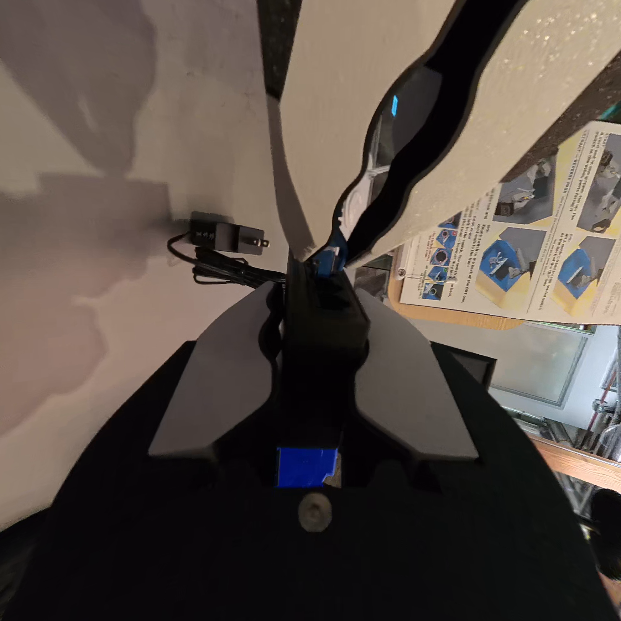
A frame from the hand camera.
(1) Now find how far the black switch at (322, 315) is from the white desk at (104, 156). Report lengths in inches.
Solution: The distance is about 8.0 inches.
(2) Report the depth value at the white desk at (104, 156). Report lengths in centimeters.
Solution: 19.3 centimeters.
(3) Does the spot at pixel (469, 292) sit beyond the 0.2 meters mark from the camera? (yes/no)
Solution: Yes
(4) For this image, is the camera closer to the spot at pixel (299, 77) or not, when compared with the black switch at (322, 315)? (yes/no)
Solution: Yes
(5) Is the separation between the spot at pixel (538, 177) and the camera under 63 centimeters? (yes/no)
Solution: Yes
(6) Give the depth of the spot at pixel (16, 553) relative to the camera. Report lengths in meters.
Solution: Depth: 0.184 meters.
